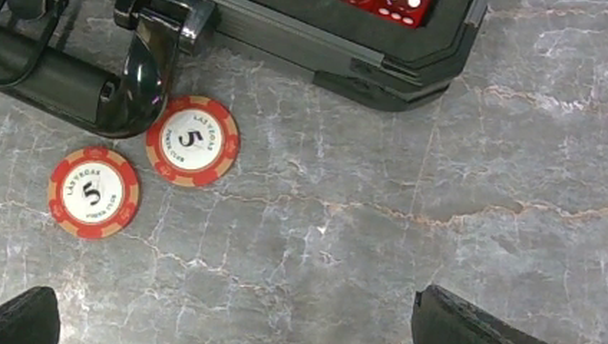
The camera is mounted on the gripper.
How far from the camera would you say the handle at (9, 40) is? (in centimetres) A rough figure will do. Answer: The handle at (9, 40) sits about 25 centimetres away.
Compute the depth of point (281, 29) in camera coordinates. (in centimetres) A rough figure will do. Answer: The camera is 23 centimetres from point (281, 29).
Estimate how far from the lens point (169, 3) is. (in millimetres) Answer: 227 millimetres from the camera.
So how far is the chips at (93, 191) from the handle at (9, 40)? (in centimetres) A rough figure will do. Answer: Best guess: 7 centimetres.
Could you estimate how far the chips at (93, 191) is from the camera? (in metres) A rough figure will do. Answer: Somewhere near 0.26 metres.
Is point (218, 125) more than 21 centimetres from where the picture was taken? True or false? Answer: true
